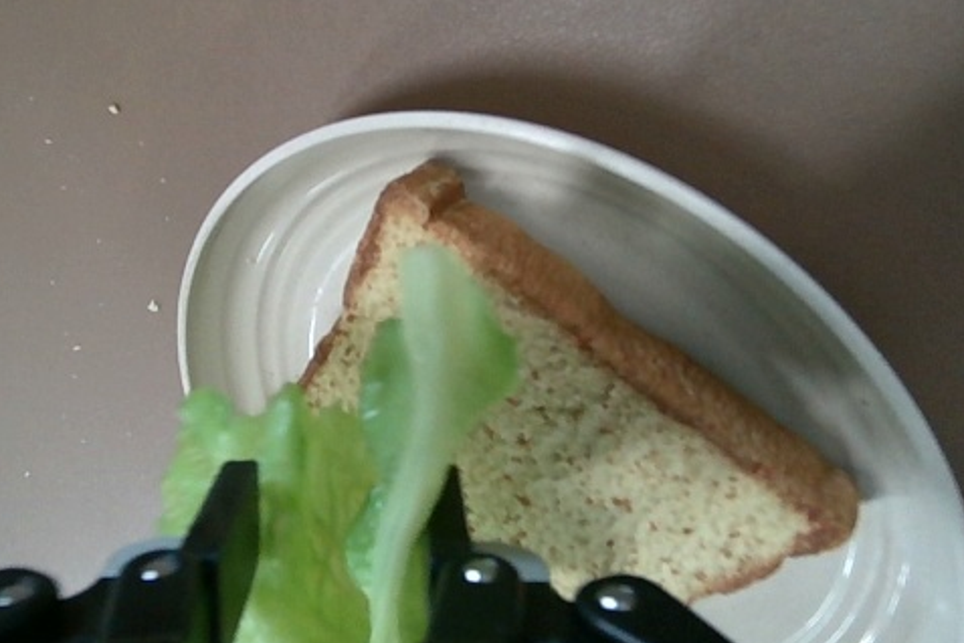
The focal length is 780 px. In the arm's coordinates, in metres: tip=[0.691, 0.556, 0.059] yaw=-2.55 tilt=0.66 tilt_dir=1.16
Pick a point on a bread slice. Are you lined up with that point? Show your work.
Bread slice: at (631, 435)
Where the gripper would land if it went straight down: (341, 510)
Gap right in the image ≈ 0.048 m
Gap up in the image ≈ 0.014 m
Image right, in the arm's axes = (cos(yaw), sin(yaw)) = (cos(-2.55), sin(-2.55)) = (-0.830, -0.558)
Image up, in the arm's axes = (-sin(yaw), cos(yaw)) = (0.558, -0.830)
Move = gap right * image right + gap up * image up = 0.048 * (-0.830, -0.558) + 0.014 * (0.558, -0.830) = (-0.032, -0.038) m
Goal = tip + move = (0.691, 0.556) + (-0.032, -0.038) = (0.659, 0.518) m
Distance to move = sqrt((-0.032)^2 + (-0.038)^2) = 0.050 m
Lined up (within 0.02 m)? 0.050 >= 0.02, so no
